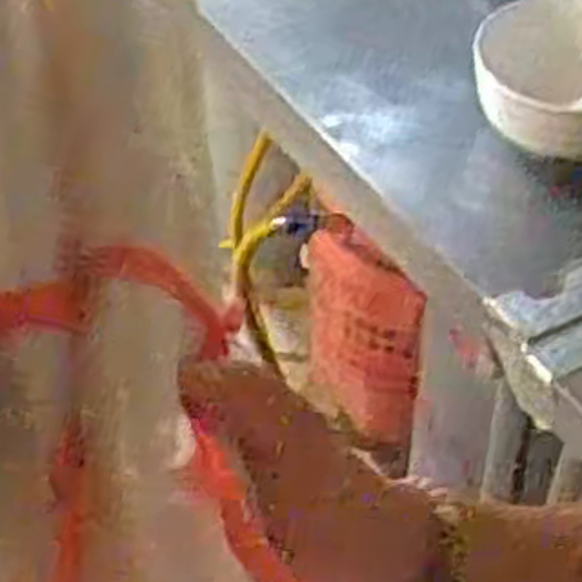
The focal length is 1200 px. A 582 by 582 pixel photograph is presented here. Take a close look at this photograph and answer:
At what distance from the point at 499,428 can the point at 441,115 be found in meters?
0.31

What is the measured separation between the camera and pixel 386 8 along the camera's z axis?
1301mm

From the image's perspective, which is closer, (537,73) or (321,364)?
(537,73)

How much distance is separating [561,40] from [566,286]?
0.23 metres

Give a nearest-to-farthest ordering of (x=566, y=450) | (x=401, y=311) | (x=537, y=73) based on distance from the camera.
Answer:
1. (x=566, y=450)
2. (x=537, y=73)
3. (x=401, y=311)

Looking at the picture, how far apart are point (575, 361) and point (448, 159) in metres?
0.32

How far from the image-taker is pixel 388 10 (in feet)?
4.25

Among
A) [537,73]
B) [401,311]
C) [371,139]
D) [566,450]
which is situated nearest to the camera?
[566,450]

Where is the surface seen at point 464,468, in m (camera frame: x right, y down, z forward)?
(0.196, 0.200, 1.352)

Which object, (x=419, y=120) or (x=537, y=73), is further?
(x=419, y=120)

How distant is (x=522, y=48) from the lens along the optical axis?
1046 mm

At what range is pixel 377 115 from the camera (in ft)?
3.75

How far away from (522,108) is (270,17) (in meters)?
0.40

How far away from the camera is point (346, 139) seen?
3.748 ft

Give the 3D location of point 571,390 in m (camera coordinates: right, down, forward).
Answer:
(0.211, 0.075, 0.905)

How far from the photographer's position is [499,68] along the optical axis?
104.5 cm

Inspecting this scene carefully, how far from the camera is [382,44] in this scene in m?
1.30

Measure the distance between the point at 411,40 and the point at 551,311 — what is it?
46.4 centimetres

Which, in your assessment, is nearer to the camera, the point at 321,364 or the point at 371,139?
the point at 371,139

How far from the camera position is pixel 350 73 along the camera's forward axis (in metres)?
1.24

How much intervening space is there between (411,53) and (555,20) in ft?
0.90

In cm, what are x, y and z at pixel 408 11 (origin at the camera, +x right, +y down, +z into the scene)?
(12.4, -29.6, 130.8)

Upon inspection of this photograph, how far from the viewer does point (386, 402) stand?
170.4 cm
